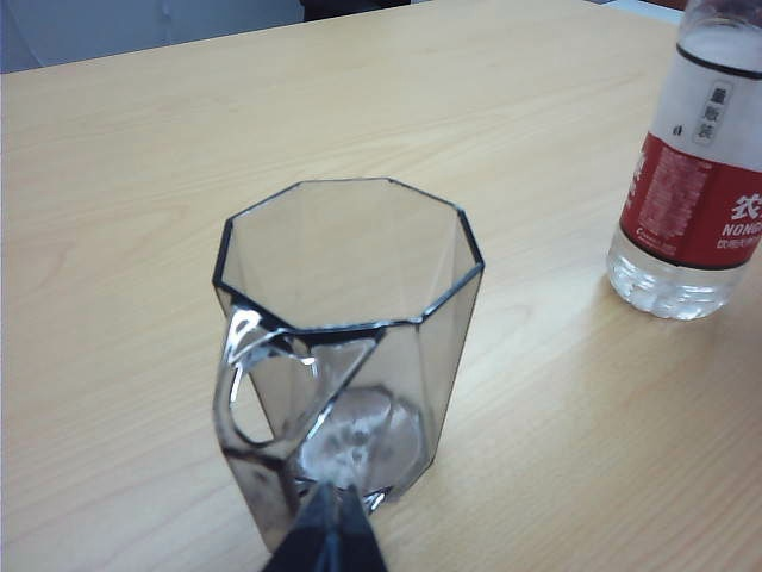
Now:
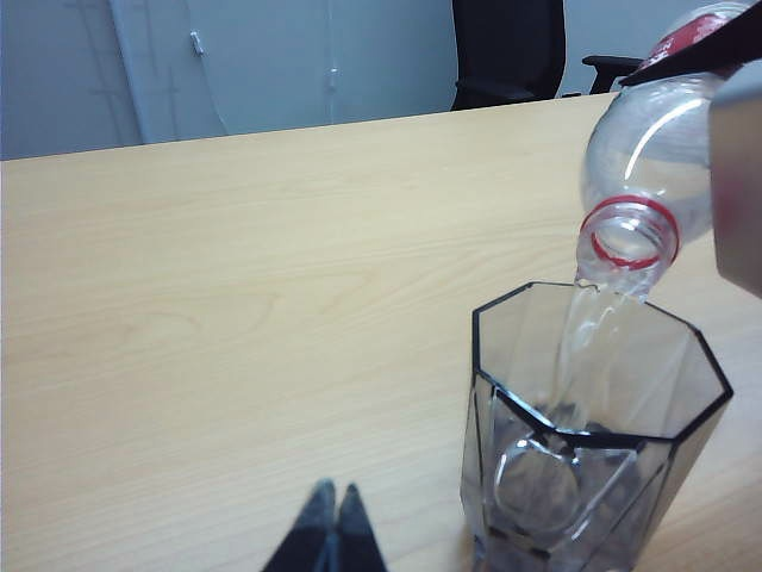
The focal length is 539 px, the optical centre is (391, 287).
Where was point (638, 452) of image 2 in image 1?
[378, 340]
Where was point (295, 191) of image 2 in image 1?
[99, 125]
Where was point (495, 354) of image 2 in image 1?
[271, 267]
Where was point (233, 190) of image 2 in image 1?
[23, 132]
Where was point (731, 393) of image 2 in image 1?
[483, 266]
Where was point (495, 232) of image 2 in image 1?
[325, 150]
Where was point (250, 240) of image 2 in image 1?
[41, 186]
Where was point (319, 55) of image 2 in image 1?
out of view
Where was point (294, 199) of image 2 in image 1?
[97, 135]
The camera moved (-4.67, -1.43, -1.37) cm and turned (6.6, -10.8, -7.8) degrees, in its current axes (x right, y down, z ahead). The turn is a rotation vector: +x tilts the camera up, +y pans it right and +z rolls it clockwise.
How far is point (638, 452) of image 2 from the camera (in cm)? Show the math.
In image 1: (378, 340)
Lens distortion: small
With the camera's turn undone = (378, 340) rotated by (-6.6, 10.8, 7.8) degrees = (469, 409)
Disparity in x = 469 - 638 = -169 px
Pixels from centre = 469 - 391 = 78 px
Depth = (focal length · move right - pixels from centre · move ahead) / disparity = (539 · (-4.67) - 78 · (-1.37)) / (-169) = (-2517.13 - (-106.86)) / (-169) = -2410.27 / (-169) = 14.3 cm
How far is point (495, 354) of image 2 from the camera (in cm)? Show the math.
In image 1: (271, 267)
Lens distortion: small
With the camera's turn undone = (271, 267) rotated by (-6.6, 10.8, 7.8) degrees = (374, 320)
Disparity in x = 374 - 495 = -121 px
Pixels from centre = 374 - 391 = -17 px
Depth = (focal length · move right - pixels from centre · move ahead) / disparity = (539 · (-4.67) - (-17) · (-1.37)) / (-121) = (-2517.13 - 23.29) / (-121) = -2540.42 / (-121) = 21.0 cm
